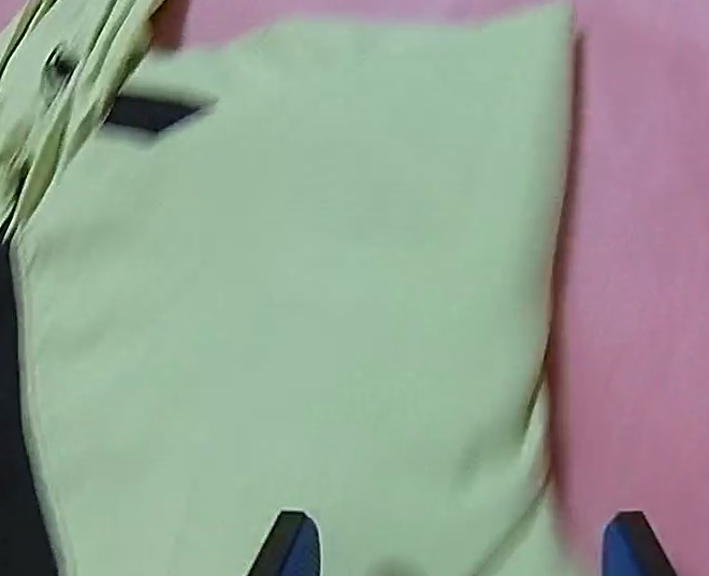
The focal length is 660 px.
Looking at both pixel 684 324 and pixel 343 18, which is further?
pixel 343 18

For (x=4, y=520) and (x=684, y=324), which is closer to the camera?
(x=684, y=324)

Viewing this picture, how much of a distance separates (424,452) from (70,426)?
0.15 metres

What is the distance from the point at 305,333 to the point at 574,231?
84 mm

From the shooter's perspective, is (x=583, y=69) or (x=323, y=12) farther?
(x=323, y=12)

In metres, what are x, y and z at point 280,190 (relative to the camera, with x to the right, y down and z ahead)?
(-0.026, -0.034, 0.227)

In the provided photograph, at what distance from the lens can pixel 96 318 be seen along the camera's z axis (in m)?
0.26

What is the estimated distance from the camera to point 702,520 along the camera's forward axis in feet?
0.43

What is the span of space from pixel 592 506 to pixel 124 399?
0.543 ft

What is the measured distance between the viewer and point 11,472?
0.786ft

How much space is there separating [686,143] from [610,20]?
65 mm

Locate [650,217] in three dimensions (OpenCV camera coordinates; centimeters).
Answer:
(8.3, -2.1, 17.3)

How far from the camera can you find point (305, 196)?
0.721 feet

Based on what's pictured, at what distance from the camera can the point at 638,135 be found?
7.32 inches

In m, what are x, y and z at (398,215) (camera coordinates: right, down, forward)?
(0.013, -0.022, 0.196)

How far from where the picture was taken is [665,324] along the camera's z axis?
0.16m

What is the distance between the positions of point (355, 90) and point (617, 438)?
0.15 metres

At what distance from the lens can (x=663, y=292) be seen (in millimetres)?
162

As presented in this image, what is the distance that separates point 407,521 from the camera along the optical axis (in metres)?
0.16

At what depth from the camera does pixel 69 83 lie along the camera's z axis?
0.33 m

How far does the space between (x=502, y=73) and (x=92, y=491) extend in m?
0.20

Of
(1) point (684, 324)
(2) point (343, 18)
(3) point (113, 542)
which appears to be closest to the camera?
(1) point (684, 324)

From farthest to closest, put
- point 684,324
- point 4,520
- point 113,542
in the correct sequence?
point 4,520
point 113,542
point 684,324
